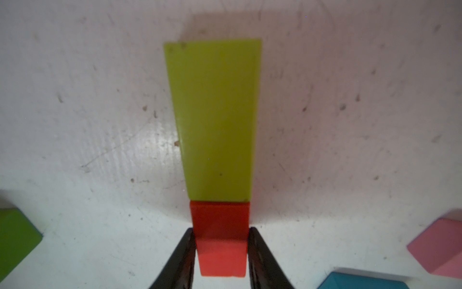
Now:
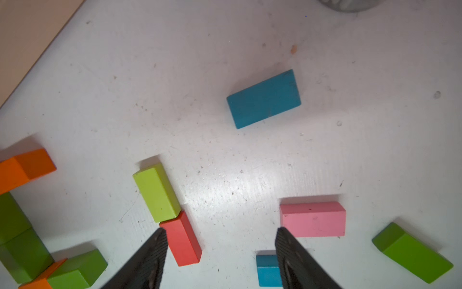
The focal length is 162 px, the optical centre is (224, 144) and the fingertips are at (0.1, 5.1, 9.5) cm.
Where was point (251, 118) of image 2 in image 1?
out of view
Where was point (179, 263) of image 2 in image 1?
[205, 272]
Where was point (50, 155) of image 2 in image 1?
out of view
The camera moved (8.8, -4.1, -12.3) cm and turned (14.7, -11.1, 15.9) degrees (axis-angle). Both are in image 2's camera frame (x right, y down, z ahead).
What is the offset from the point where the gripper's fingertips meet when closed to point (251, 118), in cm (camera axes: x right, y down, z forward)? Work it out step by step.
In image 1: out of view, so can't triangulate
Depth ≈ 14.9 cm
Right of the camera ≈ 2.5 cm
Down from the camera ≈ -2.2 cm
From the fingertips = (right, down, depth) - fingertips = (2.5, -2.2, 14.9) - (0.1, 5.1, 9.5) = (2.4, -7.3, 5.4) cm
Between the fingers? no
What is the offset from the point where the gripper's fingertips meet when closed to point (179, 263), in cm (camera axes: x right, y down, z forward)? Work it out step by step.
In image 1: (205, 272)
Lens distortion: small
With the camera's turn undone = (205, 272) rotated by (-14.7, 11.1, -15.9) degrees = (290, 358)
Disparity in x = 290 - 179 = 111 px
Pixels from centre = 290 - 224 = 66 px
Depth = (focal length × move right - pixels from centre × move ahead) / disparity = (162 × 8.8 - 66 × (-12.3)) / 111 = (1425.6 - (-811.8)) / 111 = 2237.4 / 111 = 20.2 cm
Right of the camera ≈ -5.6 cm
Down from the camera ≈ 13.9 cm
From the fingertips = (right, down, depth) - fingertips = (-5.6, 13.9, 20.2) - (0.1, 5.1, 9.5) = (-5.7, 8.8, 10.7) cm
Between the fingers? no
